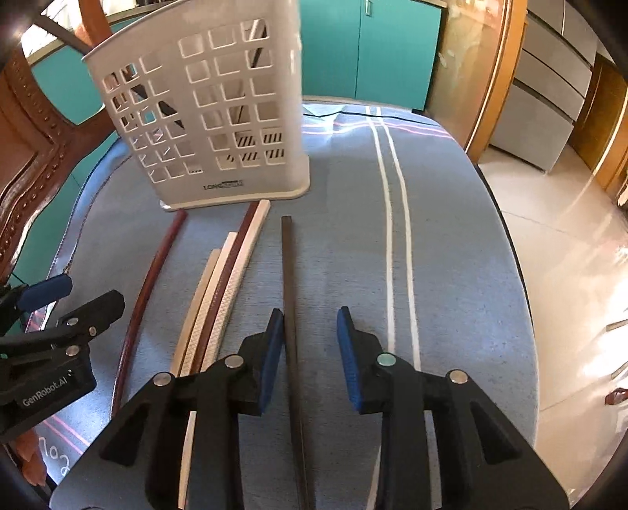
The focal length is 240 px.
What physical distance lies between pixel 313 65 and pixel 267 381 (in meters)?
1.451

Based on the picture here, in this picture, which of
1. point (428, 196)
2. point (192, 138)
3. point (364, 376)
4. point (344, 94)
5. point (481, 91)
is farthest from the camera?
point (344, 94)

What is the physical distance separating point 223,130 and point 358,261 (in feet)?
0.374

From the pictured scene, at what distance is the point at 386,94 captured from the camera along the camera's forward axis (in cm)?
111.3

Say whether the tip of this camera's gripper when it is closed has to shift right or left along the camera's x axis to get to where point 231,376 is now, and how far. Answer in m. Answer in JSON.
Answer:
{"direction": "left", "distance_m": 0.027}

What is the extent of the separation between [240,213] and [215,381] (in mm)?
126

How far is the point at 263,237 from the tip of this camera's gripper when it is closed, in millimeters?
63

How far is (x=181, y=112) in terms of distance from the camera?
0.360 ft

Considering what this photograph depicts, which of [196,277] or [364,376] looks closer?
[364,376]

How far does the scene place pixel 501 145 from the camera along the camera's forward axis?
3.299 ft

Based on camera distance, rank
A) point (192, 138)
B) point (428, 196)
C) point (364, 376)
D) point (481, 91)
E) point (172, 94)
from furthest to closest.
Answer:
point (481, 91), point (428, 196), point (192, 138), point (172, 94), point (364, 376)

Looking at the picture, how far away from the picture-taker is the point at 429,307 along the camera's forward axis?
12.1 centimetres

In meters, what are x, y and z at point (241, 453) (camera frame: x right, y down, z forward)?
(-0.033, 0.095, 0.084)

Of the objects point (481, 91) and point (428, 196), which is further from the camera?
point (481, 91)

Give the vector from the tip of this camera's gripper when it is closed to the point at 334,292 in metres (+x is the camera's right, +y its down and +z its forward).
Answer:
(0.012, -0.016, 0.002)

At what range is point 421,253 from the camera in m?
0.140

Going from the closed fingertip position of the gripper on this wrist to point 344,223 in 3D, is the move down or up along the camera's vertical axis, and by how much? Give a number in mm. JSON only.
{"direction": "up", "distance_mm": 57}

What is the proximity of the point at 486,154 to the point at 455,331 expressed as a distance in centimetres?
143.8

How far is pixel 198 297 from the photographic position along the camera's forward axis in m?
0.131

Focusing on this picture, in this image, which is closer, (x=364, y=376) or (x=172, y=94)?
(x=364, y=376)

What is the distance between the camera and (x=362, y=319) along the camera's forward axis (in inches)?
4.80

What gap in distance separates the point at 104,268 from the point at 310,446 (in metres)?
0.194

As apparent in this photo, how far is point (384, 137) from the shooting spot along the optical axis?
205mm

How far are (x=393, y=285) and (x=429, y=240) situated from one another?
0.141ft

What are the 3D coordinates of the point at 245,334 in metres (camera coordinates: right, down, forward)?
(-0.035, 0.042, 0.121)

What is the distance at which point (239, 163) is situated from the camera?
0.148 m

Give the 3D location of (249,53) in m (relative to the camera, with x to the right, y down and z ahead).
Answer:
(-0.032, -0.104, 0.089)
